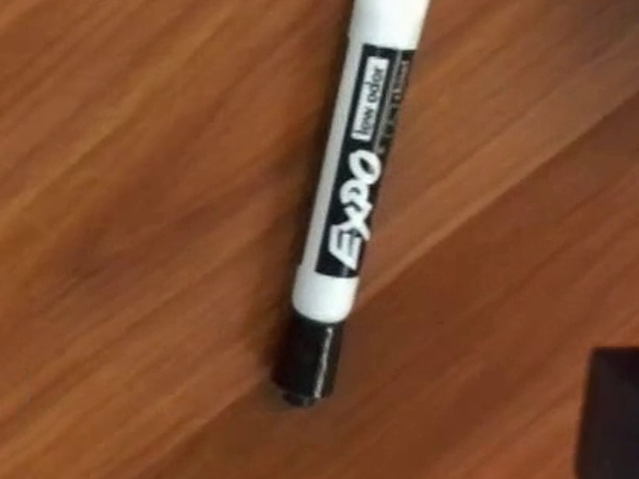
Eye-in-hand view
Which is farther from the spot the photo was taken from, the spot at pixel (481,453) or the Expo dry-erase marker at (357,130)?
The spot at pixel (481,453)

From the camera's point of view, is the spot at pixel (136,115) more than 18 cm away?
Yes

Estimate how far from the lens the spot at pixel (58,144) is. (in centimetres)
~30.5 cm

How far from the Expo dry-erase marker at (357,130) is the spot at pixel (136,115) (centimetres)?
~6.0 cm

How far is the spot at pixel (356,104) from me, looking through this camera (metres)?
~0.311 m

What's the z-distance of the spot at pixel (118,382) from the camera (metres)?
~0.333 m

